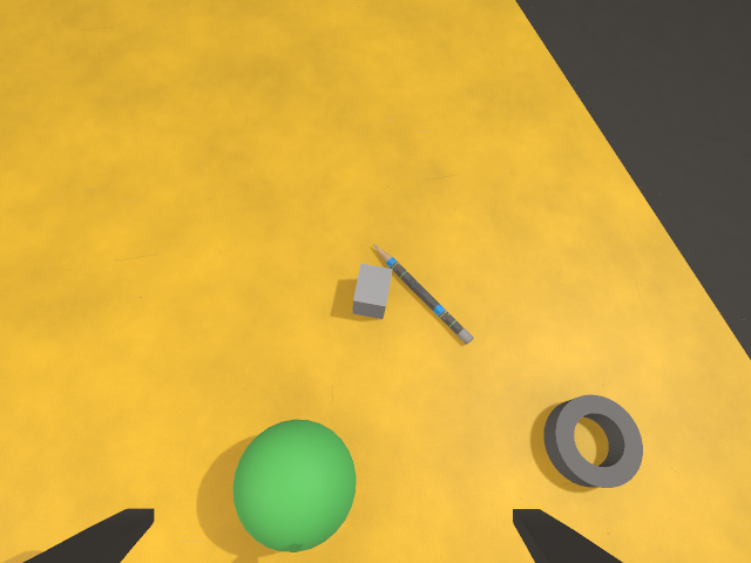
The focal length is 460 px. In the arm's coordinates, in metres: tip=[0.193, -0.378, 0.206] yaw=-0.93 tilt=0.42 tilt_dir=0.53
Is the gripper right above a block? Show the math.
Block: at (372, 291)
Spot straight below the gripper: (338, 499)
Gap right in the image ≈ 0.019 m
Gap up in the image ≈ 0.126 m
Image right, in the arm's axes = (cos(yaw), sin(yaw)) = (cos(-0.93), sin(-0.93)) = (0.598, -0.802)
Image up, in the arm's axes = (-sin(yaw), cos(yaw)) = (0.802, 0.598)
Move = gap right * image right + gap up * image up = 0.019 * (0.598, -0.802) + 0.126 * (0.802, 0.598) = (0.112, 0.060) m
Goal = tip + move = (0.193, -0.378) + (0.112, 0.060) = (0.305, -0.318) m
Length of the move = sqrt(0.112^2 + 0.060^2) = 0.127 m
Lined up (within 0.02 m)? 0.127 >= 0.02, so no
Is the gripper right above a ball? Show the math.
Ball: at (295, 486)
Spot straight below the gripper: (338, 499)
Gap right in the image ≈ -0.020 m
Gap up in the image ≈ 0.006 m
Image right, in the arm's axes = (cos(yaw), sin(yaw)) = (cos(-0.93), sin(-0.93)) = (0.598, -0.802)
Image up, in the arm's axes = (-sin(yaw), cos(yaw)) = (0.802, 0.598)
Move = gap right * image right + gap up * image up = -0.020 * (0.598, -0.802) + 0.006 * (0.802, 0.598) = (-0.007, 0.020) m
Goal = tip + move = (0.193, -0.378) + (-0.007, 0.020) = (0.186, -0.358) m
Length of the move = sqrt((-0.007)^2 + 0.020^2) = 0.021 m
Lined up (within 0.02 m)? 0.021 >= 0.02, so no
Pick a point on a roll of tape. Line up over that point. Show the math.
Roll of tape: at (615, 432)
Spot straight below the gripper: (338, 499)
Gap right in the image ≈ 0.177 m
Gap up in the image ≈ 0.038 m
Image right, in the arm's axes = (cos(yaw), sin(yaw)) = (cos(-0.93), sin(-0.93)) = (0.598, -0.802)
Image up, in the arm's axes = (-sin(yaw), cos(yaw)) = (0.802, 0.598)
Move = gap right * image right + gap up * image up = 0.177 * (0.598, -0.802) + 0.038 * (0.802, 0.598) = (0.136, -0.119) m
Goal = tip + move = (0.193, -0.378) + (0.136, -0.119) = (0.329, -0.497) m
Length of the move = sqrt(0.136^2 + (-0.119)^2) = 0.181 m
Lined up already (within 0.02 m)? 0.181 >= 0.02, so no
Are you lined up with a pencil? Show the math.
Pencil: at (426, 297)
Spot straight below the gripper: (338, 499)
Gap right in the image ≈ 0.059 m
Gap up in the image ≈ 0.129 m
Image right, in the arm's axes = (cos(yaw), sin(yaw)) = (cos(-0.93), sin(-0.93)) = (0.598, -0.802)
Image up, in the arm's axes = (-sin(yaw), cos(yaw)) = (0.802, 0.598)
Move = gap right * image right + gap up * image up = 0.059 * (0.598, -0.802) + 0.129 * (0.802, 0.598) = (0.139, 0.030) m
Goal = tip + move = (0.193, -0.378) + (0.139, 0.030) = (0.332, -0.348) m
Length of the move = sqrt(0.139^2 + 0.030^2) = 0.142 m
Lined up (within 0.02 m)? 0.142 >= 0.02, so no
